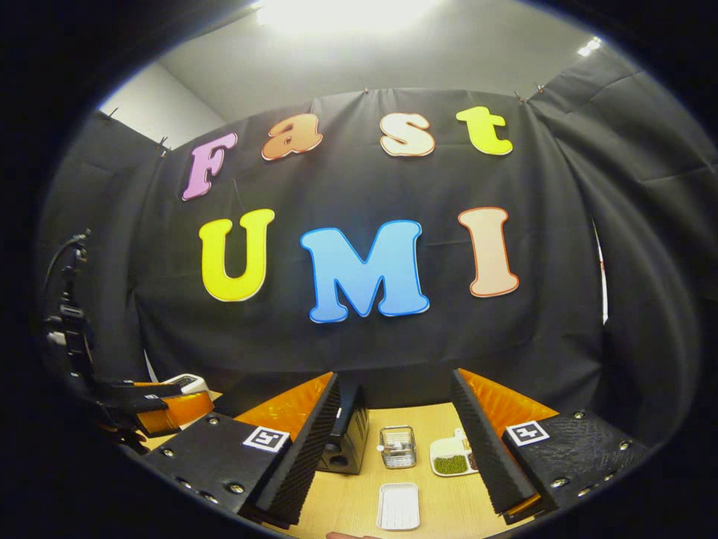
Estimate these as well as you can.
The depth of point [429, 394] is 623 mm.
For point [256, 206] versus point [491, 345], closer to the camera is point [491, 345].
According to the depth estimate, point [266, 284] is 709 mm from the camera.
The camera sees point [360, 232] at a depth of 694 mm.
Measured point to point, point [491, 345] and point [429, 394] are 257 mm apart.
